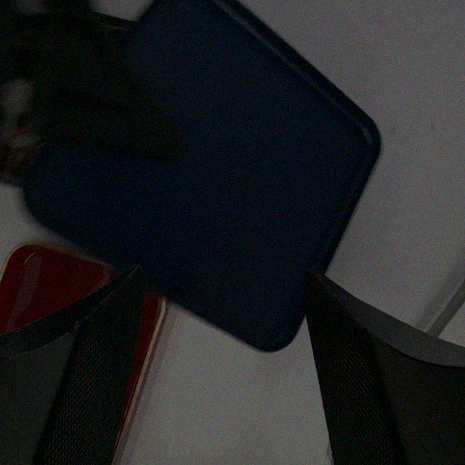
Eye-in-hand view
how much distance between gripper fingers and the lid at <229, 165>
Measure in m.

around 0.114 metres

